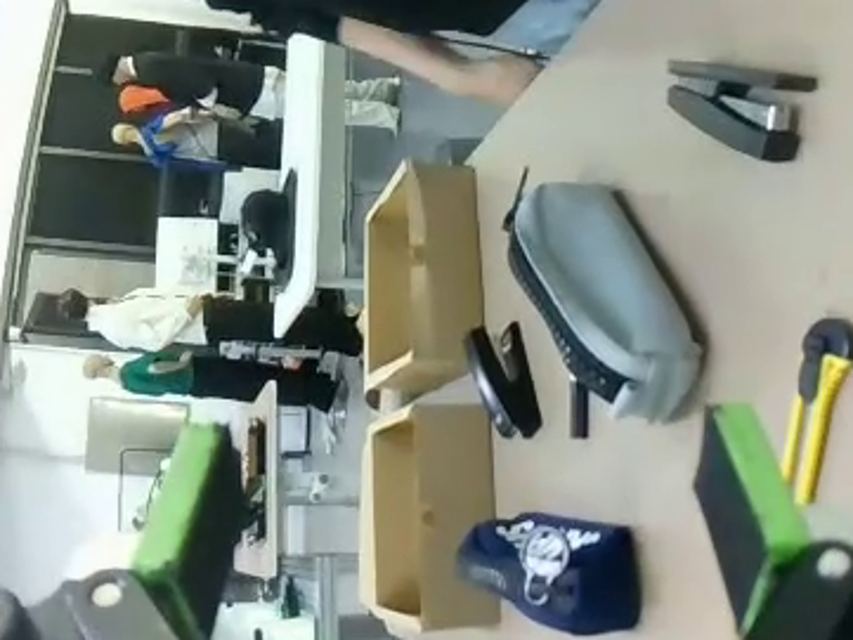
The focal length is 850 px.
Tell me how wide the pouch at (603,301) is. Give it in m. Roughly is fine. Around 0.10 meters, I'd say.
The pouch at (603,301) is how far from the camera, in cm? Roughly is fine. I'd say 57 centimeters.
